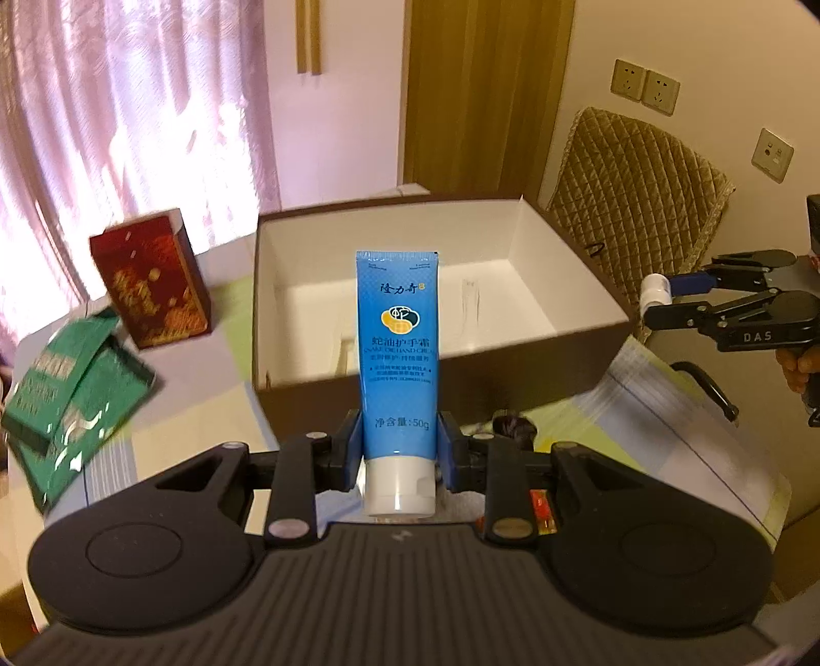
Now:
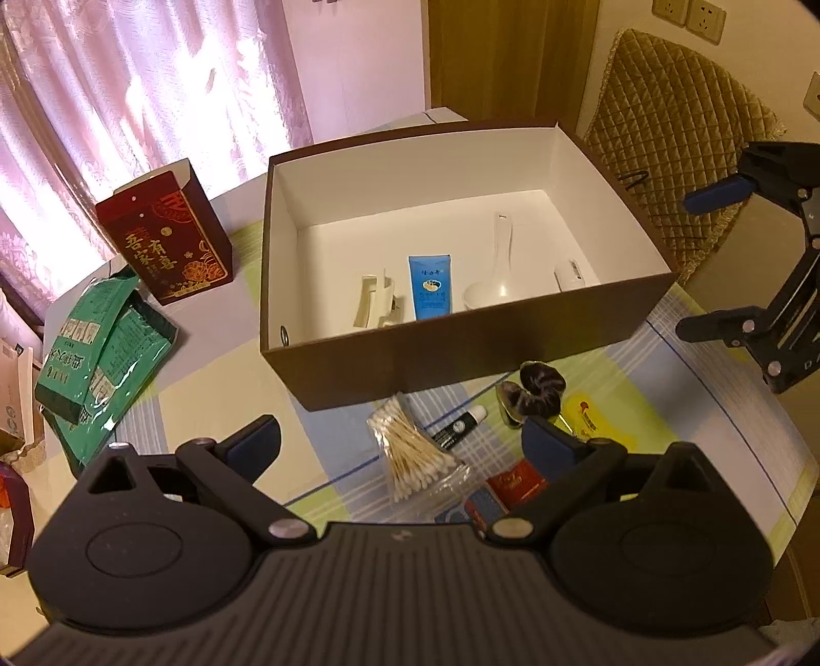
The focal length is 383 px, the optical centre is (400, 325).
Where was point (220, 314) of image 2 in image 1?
[197, 364]
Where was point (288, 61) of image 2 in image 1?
[266, 131]
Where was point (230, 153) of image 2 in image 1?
[203, 218]
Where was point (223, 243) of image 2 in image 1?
[204, 295]
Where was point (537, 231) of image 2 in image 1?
[502, 297]
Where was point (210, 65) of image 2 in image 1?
[193, 126]
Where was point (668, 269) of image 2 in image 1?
[625, 318]
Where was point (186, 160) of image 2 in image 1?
[177, 209]
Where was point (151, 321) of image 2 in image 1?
[128, 364]
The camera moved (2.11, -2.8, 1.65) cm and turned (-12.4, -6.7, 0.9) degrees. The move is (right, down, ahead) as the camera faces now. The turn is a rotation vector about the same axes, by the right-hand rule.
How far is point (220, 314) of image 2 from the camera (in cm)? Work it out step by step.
Match in image 1: (197, 364)
Lens distortion: too large to triangulate
Depth: about 40.2 cm
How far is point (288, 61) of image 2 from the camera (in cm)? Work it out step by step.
Match in image 1: (266, 131)
Lens distortion: too large to triangulate
Depth: about 105.3 cm
